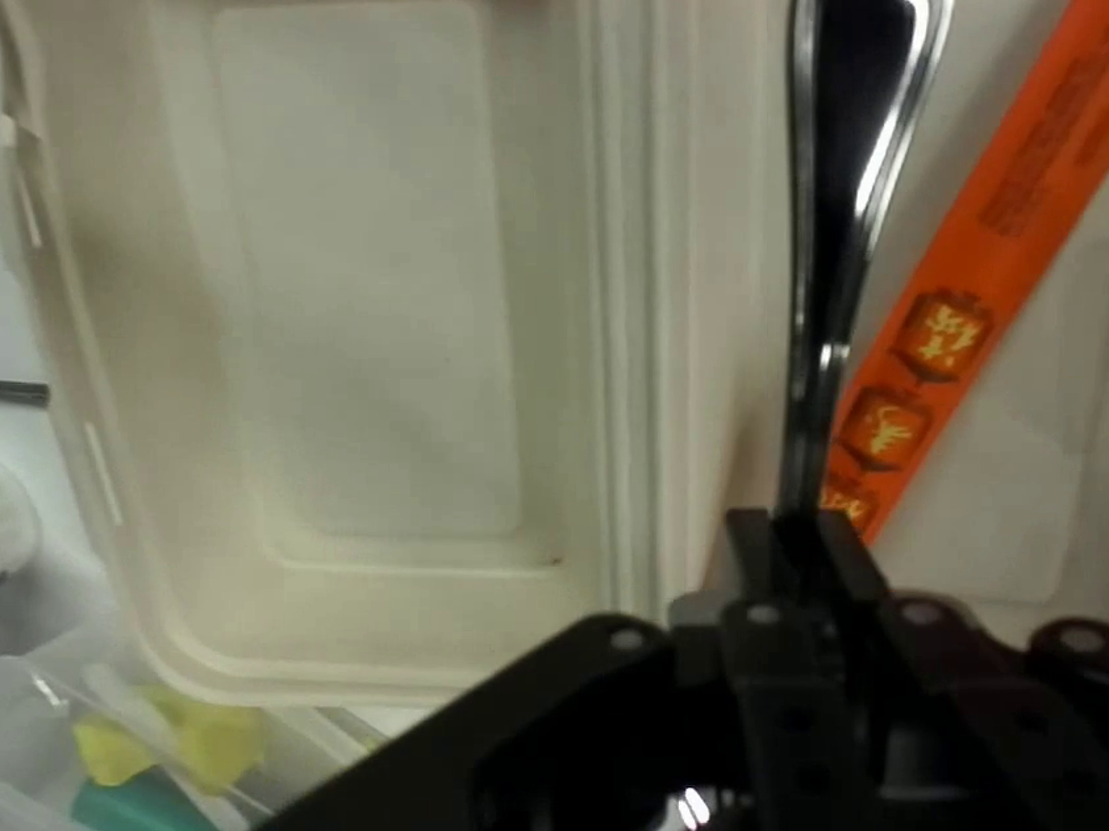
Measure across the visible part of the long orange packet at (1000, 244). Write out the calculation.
Actual size ≈ 2.8 cm
Endpoints: (949, 212), (1045, 273)
Size in the image = √((1045 - 949)² + (273 - 212)²) = 114 px
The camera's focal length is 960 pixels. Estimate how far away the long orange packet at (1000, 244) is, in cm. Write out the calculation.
Depth = focal length × actual size / size in the image = 960 × 2.8 / 114 = 23.6 cm
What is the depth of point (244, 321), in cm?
30.6
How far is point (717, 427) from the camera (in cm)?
27.3
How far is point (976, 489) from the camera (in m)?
0.268
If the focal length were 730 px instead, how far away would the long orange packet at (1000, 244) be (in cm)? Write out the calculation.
Depth = focal length × actual size / size in the image = 730 × 2.8 / 114 = 17.9 cm
